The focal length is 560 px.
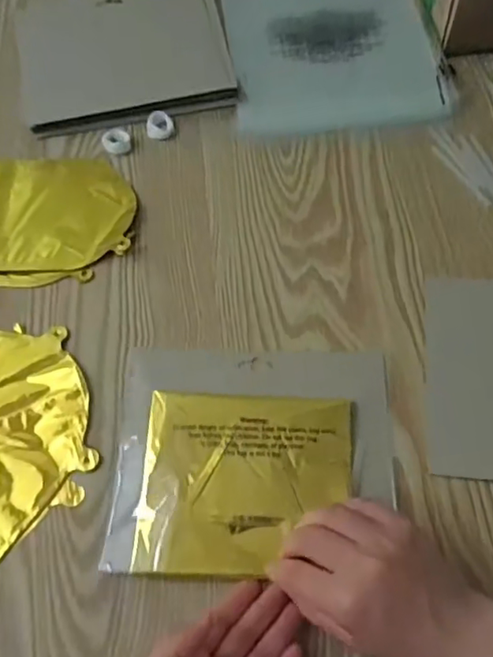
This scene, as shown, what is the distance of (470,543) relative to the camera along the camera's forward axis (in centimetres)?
36.2

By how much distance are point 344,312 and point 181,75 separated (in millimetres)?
304

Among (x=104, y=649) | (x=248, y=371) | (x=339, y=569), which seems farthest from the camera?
(x=248, y=371)

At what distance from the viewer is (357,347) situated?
1.427ft

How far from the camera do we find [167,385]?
42.8 centimetres

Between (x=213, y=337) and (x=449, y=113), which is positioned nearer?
(x=213, y=337)

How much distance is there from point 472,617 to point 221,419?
0.200m

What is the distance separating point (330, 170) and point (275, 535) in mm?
326

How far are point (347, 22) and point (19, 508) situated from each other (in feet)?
1.831

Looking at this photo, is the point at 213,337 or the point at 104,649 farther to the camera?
the point at 213,337

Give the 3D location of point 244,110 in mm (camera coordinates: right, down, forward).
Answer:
(-2, -212, 561)

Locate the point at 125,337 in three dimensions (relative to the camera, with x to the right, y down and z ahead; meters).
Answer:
(-0.094, 0.008, 0.449)

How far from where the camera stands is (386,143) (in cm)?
53.0

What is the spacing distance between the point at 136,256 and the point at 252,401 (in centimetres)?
16.6

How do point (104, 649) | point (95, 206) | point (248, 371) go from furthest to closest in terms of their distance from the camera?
point (95, 206), point (248, 371), point (104, 649)

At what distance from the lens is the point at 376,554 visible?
299 millimetres

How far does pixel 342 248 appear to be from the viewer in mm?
478

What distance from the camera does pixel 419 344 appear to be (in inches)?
17.02

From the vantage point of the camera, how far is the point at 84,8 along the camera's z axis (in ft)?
2.071

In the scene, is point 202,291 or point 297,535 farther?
point 202,291

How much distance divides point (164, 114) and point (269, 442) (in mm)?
339

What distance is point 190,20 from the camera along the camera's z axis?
60.9 cm

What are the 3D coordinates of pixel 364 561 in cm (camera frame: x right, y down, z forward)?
(6.4, 12.6, 29.7)
